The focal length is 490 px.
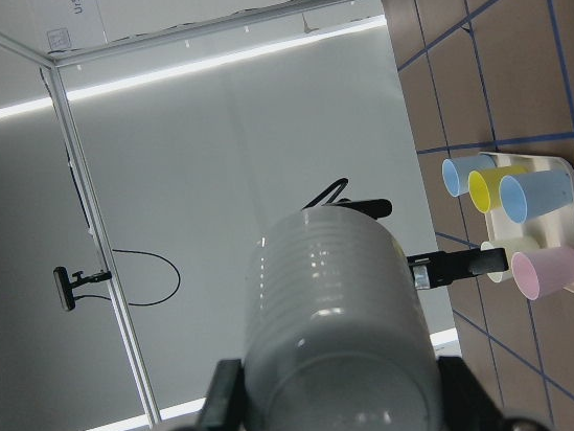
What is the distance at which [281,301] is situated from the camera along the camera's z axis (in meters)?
0.146

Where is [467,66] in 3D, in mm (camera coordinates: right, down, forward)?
(357, -295, 945)

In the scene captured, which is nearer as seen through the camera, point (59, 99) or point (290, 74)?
point (59, 99)

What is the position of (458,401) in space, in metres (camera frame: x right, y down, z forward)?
(0.044, 0.048, 0.125)

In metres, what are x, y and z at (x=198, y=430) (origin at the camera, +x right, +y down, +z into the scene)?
(-0.020, 0.049, 0.112)

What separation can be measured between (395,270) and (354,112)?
207.9 centimetres

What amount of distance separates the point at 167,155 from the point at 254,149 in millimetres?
386

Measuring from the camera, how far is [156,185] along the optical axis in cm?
219.9

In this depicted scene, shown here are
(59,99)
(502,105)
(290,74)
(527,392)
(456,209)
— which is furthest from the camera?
(290,74)

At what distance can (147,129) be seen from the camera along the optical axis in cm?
216.6

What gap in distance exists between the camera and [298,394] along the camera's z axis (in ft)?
0.434

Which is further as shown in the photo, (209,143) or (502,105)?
(209,143)

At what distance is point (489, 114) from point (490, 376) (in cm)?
70.5

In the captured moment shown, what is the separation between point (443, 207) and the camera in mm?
1279

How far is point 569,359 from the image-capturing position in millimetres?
844

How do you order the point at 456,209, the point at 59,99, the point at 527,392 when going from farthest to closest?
the point at 59,99 > the point at 456,209 > the point at 527,392

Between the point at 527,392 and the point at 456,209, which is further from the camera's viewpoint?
the point at 456,209

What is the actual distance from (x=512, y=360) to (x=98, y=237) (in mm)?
1106

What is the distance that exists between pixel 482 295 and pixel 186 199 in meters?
1.421

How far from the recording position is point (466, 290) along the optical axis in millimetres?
1263

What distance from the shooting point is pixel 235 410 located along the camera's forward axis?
0.419 ft

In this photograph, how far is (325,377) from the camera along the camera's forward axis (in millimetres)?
131
